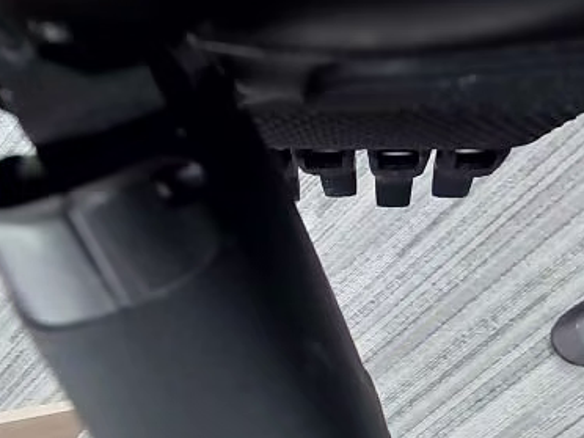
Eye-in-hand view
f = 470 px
| camera depth of the point at column 330, row 138 | 7 centimetres |
| the point at column 487, row 412 range from camera | 52 centimetres |
| more distant: the point at column 83, row 186 or the point at column 493, row 204 | the point at column 493, row 204 |
